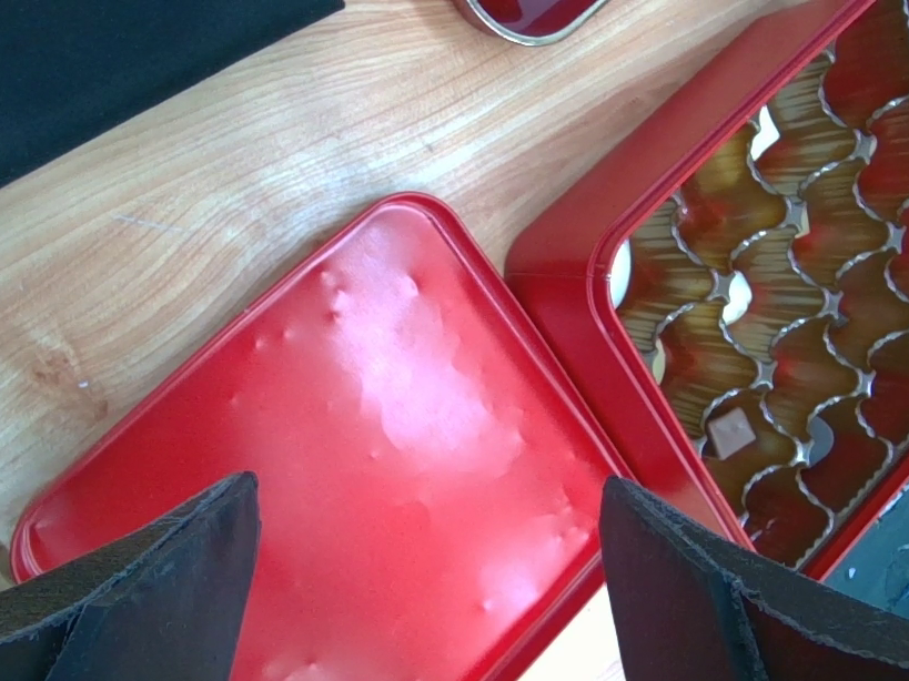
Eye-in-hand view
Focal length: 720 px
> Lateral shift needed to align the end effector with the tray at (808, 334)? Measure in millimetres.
right by 156 millimetres
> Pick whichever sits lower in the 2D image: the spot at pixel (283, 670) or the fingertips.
the spot at pixel (283, 670)
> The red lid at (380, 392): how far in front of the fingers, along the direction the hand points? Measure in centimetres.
9.2 centimetres
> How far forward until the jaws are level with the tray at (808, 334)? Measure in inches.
5.3 inches
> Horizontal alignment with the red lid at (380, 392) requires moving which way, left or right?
left
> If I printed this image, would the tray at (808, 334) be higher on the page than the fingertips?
yes
